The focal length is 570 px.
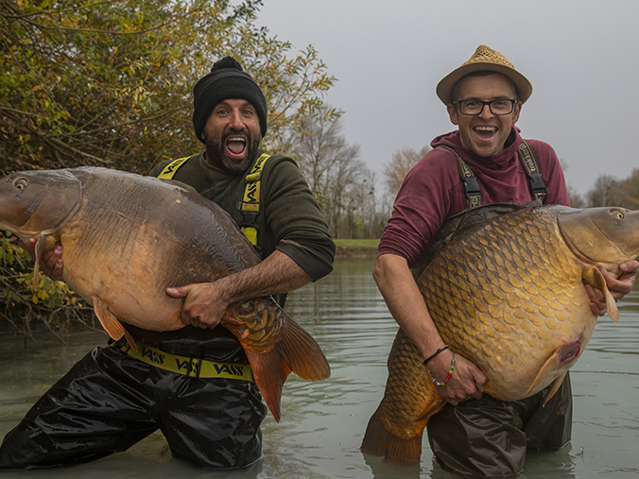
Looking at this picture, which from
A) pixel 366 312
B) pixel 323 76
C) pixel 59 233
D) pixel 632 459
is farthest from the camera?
pixel 366 312

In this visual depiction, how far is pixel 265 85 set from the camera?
776 cm

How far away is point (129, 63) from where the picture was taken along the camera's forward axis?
6.20 metres

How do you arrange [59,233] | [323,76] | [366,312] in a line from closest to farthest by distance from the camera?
[59,233], [323,76], [366,312]

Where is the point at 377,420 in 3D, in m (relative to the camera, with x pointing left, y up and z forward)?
(-0.29, -0.91, 2.83)

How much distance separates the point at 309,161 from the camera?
37.4 metres

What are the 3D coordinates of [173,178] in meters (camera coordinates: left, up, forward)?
(0.84, 0.35, 3.23)

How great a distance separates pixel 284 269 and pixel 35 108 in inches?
141

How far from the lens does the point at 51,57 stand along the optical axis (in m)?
5.95

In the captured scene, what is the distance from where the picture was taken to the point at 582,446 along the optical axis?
10.1ft

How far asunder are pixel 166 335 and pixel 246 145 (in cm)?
109

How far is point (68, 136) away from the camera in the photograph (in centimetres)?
567

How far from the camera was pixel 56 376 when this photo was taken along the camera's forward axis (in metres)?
4.81

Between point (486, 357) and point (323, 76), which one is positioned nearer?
point (486, 357)

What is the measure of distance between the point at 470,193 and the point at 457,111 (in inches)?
19.4

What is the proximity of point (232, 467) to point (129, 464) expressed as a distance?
549mm

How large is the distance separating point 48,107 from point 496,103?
3.86 m

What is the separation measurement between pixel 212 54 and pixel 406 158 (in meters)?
42.3

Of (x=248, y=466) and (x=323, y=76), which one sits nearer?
(x=248, y=466)

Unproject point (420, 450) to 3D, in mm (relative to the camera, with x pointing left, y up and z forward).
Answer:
(-486, -1016, 2724)

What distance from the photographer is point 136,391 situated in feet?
9.16

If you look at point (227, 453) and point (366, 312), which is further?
point (366, 312)

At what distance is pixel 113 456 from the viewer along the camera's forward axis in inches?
116
